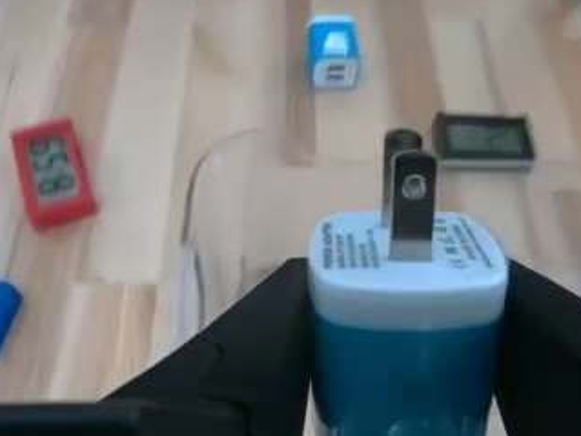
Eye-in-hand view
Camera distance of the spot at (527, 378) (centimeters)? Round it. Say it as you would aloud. Eight centimetres
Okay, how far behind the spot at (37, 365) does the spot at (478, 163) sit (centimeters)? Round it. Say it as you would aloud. Seven centimetres
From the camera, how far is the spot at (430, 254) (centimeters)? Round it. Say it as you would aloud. Nine centimetres
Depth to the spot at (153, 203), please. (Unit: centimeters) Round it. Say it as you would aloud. Thirty-six centimetres
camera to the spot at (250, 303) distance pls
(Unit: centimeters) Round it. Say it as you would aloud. Eight centimetres
